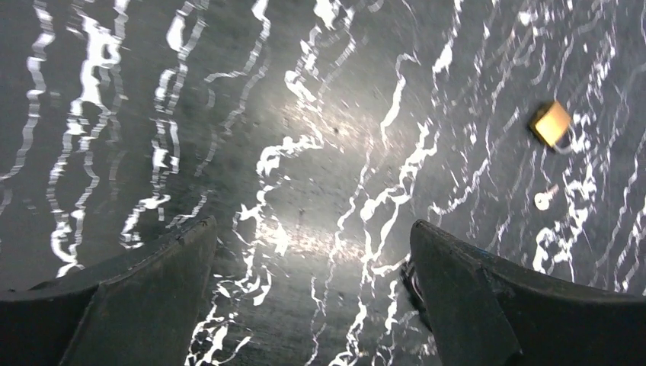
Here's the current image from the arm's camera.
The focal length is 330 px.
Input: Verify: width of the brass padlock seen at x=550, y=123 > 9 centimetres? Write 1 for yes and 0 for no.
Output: 0
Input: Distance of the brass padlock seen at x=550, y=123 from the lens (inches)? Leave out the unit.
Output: 13.2
